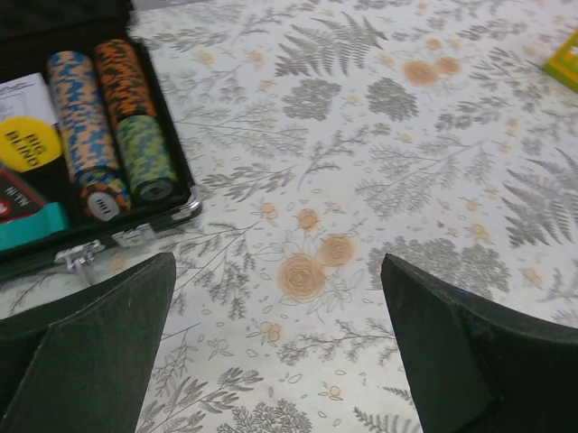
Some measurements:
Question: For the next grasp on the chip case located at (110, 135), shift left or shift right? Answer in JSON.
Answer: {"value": "left"}

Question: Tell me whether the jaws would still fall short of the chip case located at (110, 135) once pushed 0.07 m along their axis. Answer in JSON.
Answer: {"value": true}

